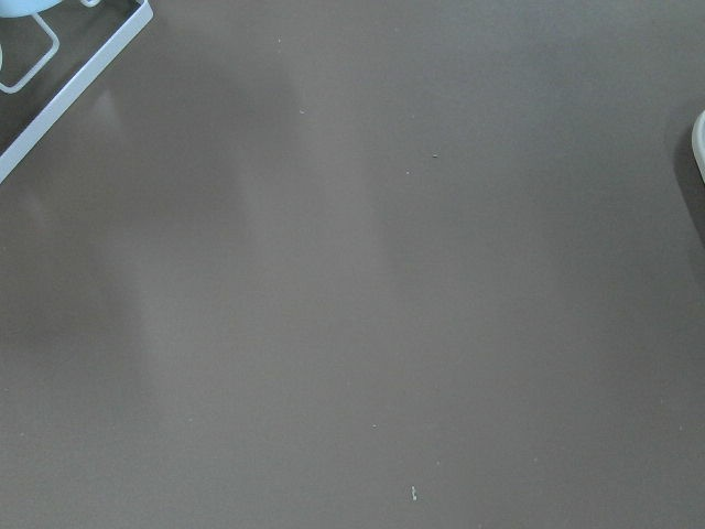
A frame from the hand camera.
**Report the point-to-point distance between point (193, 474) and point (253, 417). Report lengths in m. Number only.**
0.045

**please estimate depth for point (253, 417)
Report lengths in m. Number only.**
0.295

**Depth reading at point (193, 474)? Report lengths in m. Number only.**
0.286

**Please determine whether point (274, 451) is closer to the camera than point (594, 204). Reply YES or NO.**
YES

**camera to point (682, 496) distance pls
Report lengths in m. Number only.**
0.310

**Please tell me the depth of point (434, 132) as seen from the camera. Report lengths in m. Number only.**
0.337

